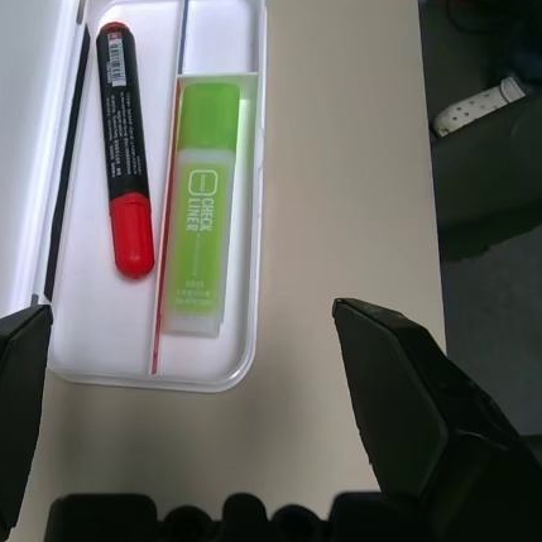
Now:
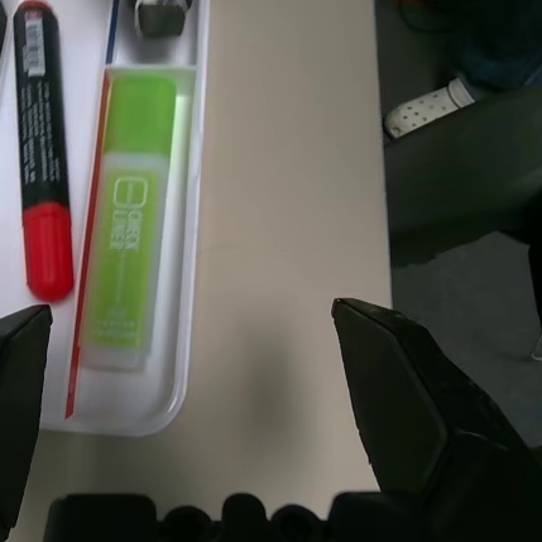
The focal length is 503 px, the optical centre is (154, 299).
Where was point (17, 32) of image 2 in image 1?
[100, 49]
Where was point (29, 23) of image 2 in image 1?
[111, 43]
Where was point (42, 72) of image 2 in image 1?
[123, 84]
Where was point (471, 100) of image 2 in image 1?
[522, 94]
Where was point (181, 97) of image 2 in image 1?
[244, 100]
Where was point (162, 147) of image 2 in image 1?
[229, 143]
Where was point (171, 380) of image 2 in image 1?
[241, 344]
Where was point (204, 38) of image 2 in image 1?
[263, 48]
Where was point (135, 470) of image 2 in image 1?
[212, 421]
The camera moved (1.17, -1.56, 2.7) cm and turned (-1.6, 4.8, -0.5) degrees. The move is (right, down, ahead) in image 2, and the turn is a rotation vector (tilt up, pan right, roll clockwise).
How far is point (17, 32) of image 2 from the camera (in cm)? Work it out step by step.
Match in image 1: (100, 49)
Lens distortion: small
Without the rotation = (100, 49) rotated by (1.6, -4.8, 0.5) degrees = (58, 27)
Parallax in x = 58 - 17 = 41 px
Pixels from centre = 58 - 154 = -96 px
Depth = (focal length · move right - pixels from centre · move ahead) / parallax = (503 · 1.17 - (-96) · 2.7) / 41 = (588.51 - (-259.2)) / 41 = 847.71 / 41 = 20.7 cm
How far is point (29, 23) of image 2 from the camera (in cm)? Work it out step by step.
Match in image 1: (111, 43)
Lens distortion: small
Without the rotation = (111, 43) rotated by (1.6, -4.8, 0.5) degrees = (70, 22)
Parallax in x = 70 - 29 = 41 px
Pixels from centre = 70 - 154 = -84 px
Depth = (focal length · move right - pixels from centre · move ahead) / parallax = (503 · 1.17 - (-84) · 2.7) / 41 = (588.51 - (-226.8)) / 41 = 815.31 / 41 = 19.9 cm
